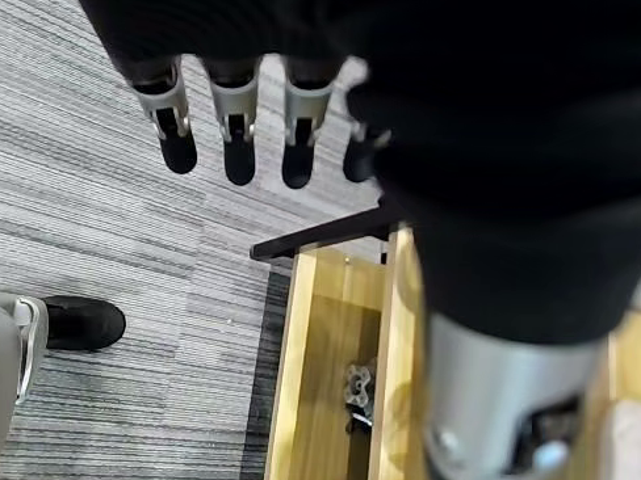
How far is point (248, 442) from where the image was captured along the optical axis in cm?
61.3

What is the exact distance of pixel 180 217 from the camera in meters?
0.608

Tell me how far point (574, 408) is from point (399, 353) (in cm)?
35.6

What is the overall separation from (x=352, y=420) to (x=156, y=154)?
0.485m

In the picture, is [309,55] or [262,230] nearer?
[309,55]

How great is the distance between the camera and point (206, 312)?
1.994 feet

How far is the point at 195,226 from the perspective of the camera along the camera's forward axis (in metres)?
0.618

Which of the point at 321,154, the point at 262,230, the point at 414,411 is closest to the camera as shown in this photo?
the point at 414,411

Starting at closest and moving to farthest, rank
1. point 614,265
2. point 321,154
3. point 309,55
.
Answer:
point 614,265, point 309,55, point 321,154

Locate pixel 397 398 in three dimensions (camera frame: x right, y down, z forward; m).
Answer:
(0.075, 0.156, 0.403)

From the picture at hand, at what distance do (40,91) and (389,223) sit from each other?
0.493m

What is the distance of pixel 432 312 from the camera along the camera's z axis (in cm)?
6.6

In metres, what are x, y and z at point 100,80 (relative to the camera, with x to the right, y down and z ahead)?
(-0.315, -0.228, 0.574)

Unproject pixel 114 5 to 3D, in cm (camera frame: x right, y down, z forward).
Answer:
(-3.5, -4.0, 6.9)

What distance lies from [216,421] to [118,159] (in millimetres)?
407

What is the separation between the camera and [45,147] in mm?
524

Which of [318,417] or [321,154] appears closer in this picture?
[318,417]

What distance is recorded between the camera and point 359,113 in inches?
2.86

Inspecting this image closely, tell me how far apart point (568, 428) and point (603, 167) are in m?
0.045

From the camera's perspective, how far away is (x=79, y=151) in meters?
0.545

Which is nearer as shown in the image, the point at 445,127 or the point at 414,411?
the point at 445,127

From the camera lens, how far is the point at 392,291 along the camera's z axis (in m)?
0.425

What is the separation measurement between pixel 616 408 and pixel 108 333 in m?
0.523
